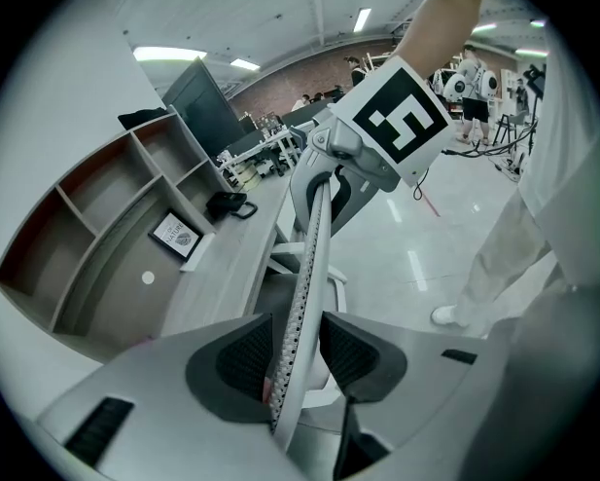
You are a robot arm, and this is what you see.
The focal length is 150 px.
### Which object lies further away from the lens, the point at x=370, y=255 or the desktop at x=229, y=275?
My answer is the point at x=370, y=255.

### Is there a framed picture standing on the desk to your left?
Yes, a dark-framed picture is propped up on the desk.

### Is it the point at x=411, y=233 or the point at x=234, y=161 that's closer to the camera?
It looks like the point at x=411, y=233 is nearer.

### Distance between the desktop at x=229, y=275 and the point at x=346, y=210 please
About 388 millimetres.

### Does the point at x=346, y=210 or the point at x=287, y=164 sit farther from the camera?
the point at x=287, y=164

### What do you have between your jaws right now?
You have a long, pale strip with a row of small holes or bumps along it between your jaws.

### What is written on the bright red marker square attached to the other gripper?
The marker is black and white, not red.

